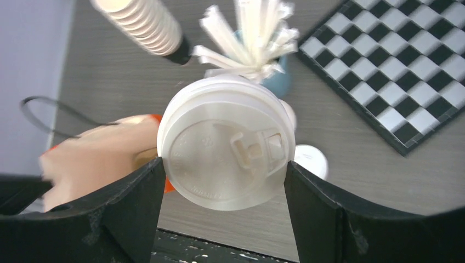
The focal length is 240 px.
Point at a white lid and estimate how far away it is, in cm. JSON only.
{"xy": [226, 139], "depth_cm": 13.2}
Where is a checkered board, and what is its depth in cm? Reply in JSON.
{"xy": [383, 49], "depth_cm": 47.0}
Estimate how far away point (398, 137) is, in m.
0.448
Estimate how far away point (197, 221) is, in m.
0.571
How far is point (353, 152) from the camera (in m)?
0.486
